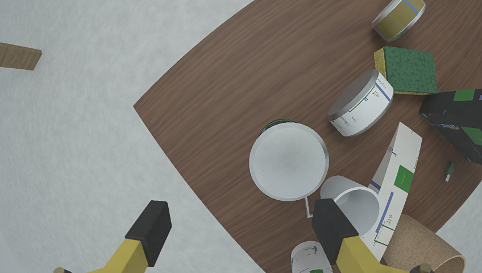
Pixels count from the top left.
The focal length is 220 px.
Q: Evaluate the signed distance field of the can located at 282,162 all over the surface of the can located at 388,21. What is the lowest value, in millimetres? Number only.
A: 166
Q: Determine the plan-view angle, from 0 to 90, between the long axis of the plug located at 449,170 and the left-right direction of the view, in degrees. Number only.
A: 71
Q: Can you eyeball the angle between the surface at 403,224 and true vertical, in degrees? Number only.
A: 4
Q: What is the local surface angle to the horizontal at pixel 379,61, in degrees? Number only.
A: 90
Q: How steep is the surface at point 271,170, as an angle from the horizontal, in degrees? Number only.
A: 0
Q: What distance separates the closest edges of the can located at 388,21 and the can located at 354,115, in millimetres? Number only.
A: 55
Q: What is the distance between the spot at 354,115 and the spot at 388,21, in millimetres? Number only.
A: 132
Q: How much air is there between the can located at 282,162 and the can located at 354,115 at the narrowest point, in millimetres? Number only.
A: 29
